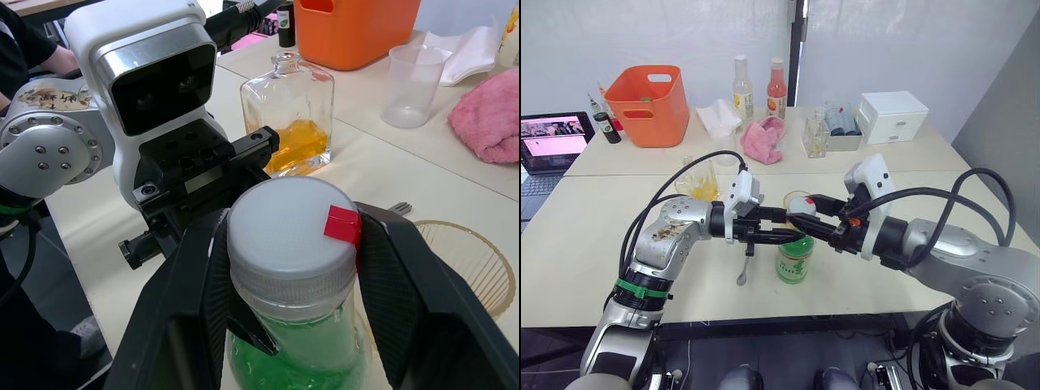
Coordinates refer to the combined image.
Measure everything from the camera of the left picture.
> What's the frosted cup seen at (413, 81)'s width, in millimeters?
61mm.
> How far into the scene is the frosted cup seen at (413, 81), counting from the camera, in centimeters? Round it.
41cm.
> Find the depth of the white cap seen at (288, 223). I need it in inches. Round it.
3in.
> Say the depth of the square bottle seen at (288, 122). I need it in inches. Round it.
14in.
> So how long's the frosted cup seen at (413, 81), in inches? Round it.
4in.
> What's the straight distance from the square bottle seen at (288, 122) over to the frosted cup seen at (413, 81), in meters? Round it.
0.19m.
